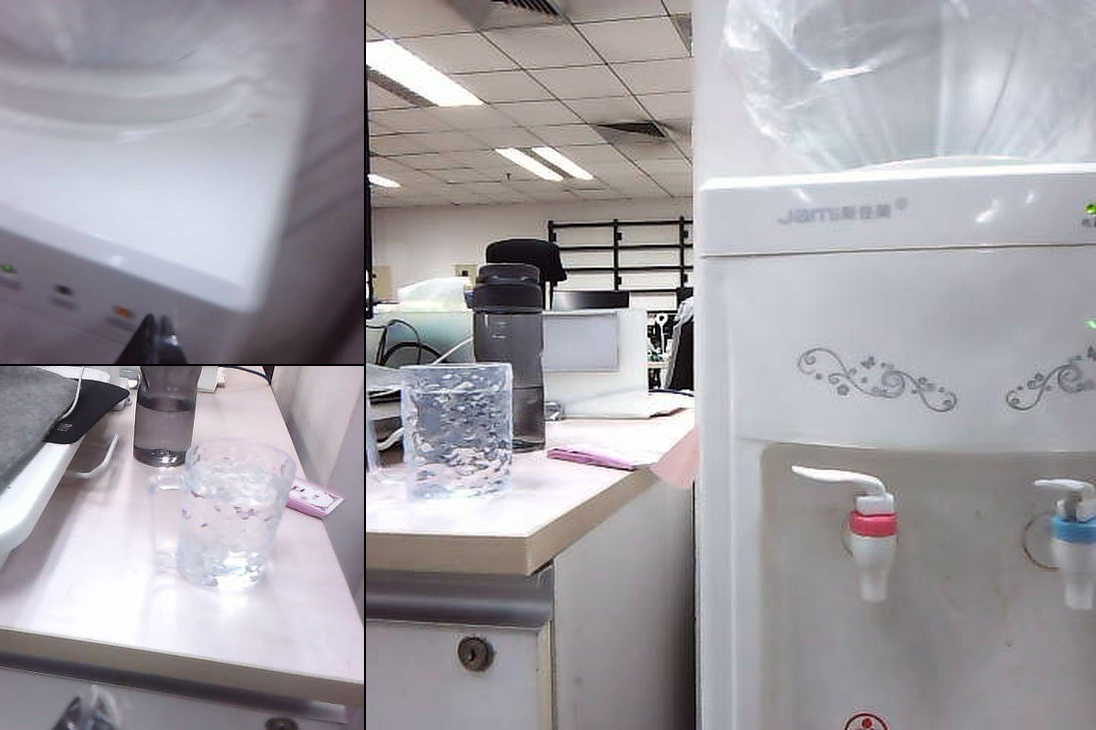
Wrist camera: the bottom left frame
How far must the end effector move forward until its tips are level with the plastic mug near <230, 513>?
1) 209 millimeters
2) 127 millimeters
1
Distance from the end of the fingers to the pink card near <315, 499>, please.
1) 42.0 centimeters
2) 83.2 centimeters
1
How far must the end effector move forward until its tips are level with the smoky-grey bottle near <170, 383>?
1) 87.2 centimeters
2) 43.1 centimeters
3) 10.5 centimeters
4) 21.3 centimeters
2
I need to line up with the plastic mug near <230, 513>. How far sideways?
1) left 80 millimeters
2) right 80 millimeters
2
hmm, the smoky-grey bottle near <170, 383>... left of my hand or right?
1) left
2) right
2
